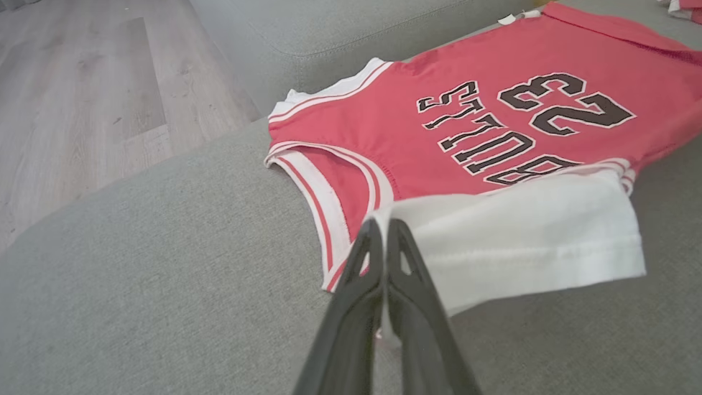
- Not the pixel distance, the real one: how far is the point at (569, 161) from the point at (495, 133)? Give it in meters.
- 0.061 metres
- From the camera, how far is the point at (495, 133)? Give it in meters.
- 0.280 metres
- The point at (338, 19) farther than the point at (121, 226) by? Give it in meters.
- 0.282 metres
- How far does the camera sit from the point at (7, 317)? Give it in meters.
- 0.277 metres
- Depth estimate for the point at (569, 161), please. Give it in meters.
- 0.246 metres
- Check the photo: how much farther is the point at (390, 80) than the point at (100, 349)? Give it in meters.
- 0.147 metres
